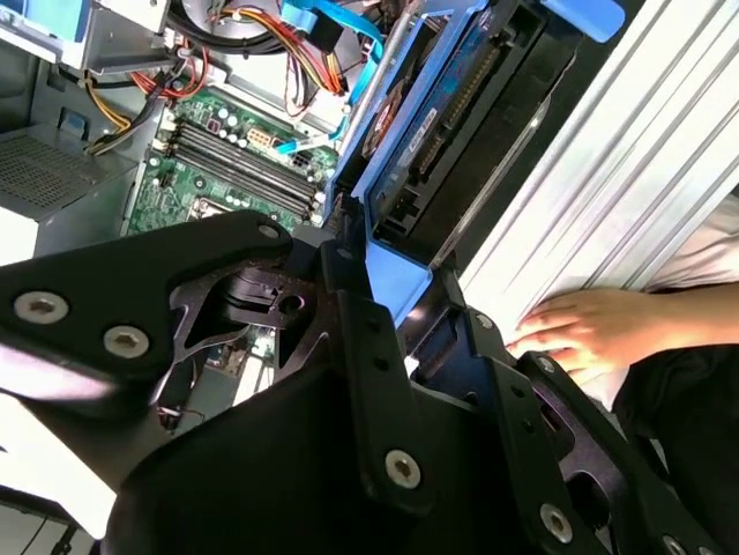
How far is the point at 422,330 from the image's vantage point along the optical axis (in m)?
0.135

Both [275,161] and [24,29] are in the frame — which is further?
[275,161]

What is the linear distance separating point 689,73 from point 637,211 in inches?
5.09

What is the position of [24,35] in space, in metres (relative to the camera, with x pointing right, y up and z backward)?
(-0.181, 0.127, -0.239)

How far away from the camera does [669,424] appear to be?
71.6cm

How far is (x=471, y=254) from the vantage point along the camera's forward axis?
28.8 centimetres

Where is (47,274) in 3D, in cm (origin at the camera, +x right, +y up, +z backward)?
(-4.8, 0.0, -6.8)

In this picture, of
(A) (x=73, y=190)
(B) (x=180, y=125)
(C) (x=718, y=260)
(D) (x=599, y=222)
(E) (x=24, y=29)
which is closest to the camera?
(E) (x=24, y=29)

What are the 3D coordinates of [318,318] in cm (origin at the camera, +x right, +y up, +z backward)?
(-1.1, -0.9, -10.0)

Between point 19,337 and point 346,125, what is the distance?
1.028 ft

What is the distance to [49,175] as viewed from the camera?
346 mm

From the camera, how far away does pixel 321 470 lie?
0.217 ft

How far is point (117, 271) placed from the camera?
0.247 feet

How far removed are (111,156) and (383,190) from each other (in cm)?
37.2

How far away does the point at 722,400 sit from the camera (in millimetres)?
640

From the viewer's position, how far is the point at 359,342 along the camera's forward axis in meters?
0.083

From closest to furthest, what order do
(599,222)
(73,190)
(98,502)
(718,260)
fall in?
(98,502), (73,190), (599,222), (718,260)

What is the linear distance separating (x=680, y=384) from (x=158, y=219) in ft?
2.551

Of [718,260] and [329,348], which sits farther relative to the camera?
[718,260]

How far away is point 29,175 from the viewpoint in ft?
1.095

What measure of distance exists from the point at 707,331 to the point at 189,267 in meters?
0.555

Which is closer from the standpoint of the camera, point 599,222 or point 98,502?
point 98,502

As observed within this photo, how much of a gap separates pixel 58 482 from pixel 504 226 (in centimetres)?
45.3
